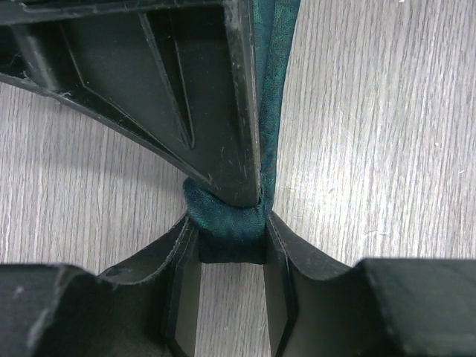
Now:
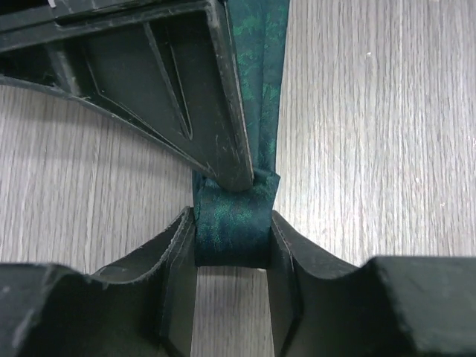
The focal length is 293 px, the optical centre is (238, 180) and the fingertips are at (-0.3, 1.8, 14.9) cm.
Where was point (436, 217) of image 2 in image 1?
[452, 184]
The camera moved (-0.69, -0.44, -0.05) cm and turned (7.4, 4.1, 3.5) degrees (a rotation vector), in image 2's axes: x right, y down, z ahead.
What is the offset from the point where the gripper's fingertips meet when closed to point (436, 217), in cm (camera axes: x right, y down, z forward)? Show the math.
Match in image 1: (452, 184)
Lens distortion: small
Corrected for the turn = (452, 184) rotated by (-7.4, -4.1, -3.5) degrees = (424, 209)
Parallax in x = 424 - 436 = -12 px
Pixels from centre = 424 - 238 = 186 px
Depth = (focal length * move right - pixels from centre * move ahead) / parallax = (293 * (-0.69) - 186 * (-0.05)) / (-12) = (-202.17 - (-9.3)) / (-12) = -192.87 / (-12) = 16.1 cm
Right of the camera = (x - centre x) * depth / focal length = (436 - 238) * 16.1 / 293 = 10.9 cm
Down from the camera = (y - centre y) * depth / focal length = (217 - 180) * 16.1 / 293 = 2.0 cm
Offset = (right, down, depth) - fingertips = (10.9, 2.0, 16.1) - (-0.3, 1.8, 14.9) = (11.2, 0.2, 1.2) cm
If I closed now, would that point be between the fingertips? no
